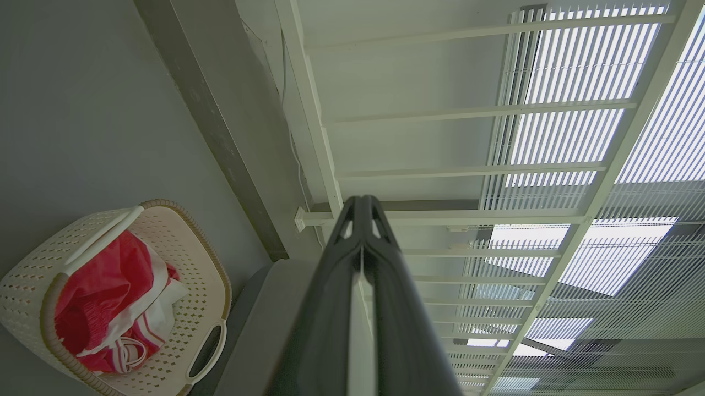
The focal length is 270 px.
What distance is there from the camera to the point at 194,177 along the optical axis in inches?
24.85

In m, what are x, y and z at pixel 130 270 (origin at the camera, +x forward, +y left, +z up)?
(0.400, 0.337, -0.125)

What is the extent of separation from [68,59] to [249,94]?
395mm

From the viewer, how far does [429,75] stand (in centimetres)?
88.7

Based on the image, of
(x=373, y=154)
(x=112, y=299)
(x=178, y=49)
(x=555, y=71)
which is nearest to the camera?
(x=112, y=299)

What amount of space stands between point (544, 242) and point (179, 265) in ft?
4.162

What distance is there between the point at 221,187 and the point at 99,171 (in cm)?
30.5

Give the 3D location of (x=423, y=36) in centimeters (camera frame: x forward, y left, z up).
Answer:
(58.0, -15.7, 33.3)

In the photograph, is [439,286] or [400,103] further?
[439,286]

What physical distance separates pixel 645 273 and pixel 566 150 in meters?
0.941

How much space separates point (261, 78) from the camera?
0.806 metres

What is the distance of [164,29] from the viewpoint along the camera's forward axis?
1.677 feet

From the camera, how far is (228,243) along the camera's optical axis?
2.436 feet

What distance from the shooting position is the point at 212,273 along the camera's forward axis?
20.19 inches

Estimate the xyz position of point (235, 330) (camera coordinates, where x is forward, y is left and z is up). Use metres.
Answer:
(0.630, 0.274, -0.335)

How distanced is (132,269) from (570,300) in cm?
183.5

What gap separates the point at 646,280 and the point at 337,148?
1620mm

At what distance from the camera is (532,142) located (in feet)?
2.821

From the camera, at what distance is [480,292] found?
1301 mm

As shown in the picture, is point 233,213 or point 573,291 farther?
point 573,291

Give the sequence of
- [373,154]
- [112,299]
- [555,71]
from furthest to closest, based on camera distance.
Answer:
1. [373,154]
2. [555,71]
3. [112,299]

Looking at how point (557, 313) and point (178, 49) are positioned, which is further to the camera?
point (557, 313)

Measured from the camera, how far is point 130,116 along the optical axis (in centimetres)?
48.1
